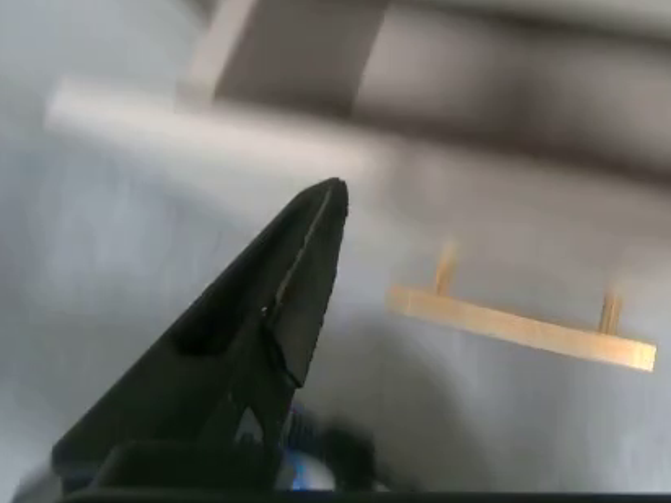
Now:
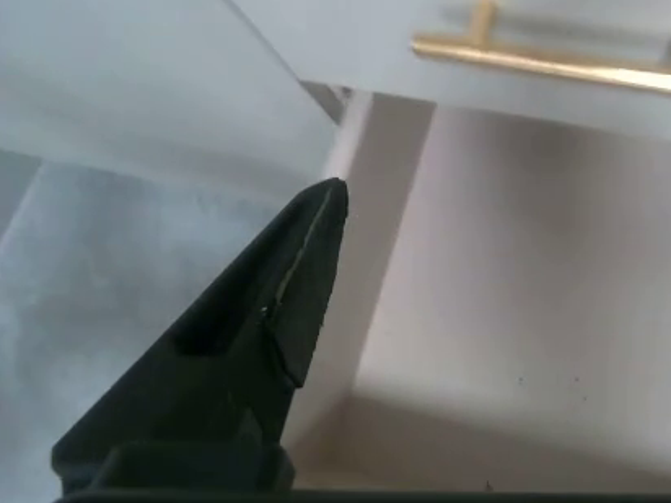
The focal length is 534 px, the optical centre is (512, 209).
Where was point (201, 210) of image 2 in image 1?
[108, 193]
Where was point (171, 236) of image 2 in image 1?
[70, 223]
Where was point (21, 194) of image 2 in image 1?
out of view
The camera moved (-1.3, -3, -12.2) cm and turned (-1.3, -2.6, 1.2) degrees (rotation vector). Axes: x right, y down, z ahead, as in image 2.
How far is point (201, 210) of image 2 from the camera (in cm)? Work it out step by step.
In image 1: (108, 193)
Lens distortion: small
Without the rotation = (108, 193) rotated by (1.3, 2.6, -1.2) degrees = (144, 190)
Disparity in x = 144 − 201 = -57 px
Pixels from centre = 144 − 512 = -368 px
Depth = (focal length × move right − pixels from centre × move ahead) ÷ disparity = (534 × (-1.3) − (-368) × (-12.2)) ÷ (-57) = (-694.2 − 4489.6) ÷ (-57) = -5183.8 ÷ (-57) = 90.9 cm
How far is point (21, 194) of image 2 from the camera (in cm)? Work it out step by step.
In image 1: out of view, so can't triangulate
Depth by eye ≈ 95.5 cm
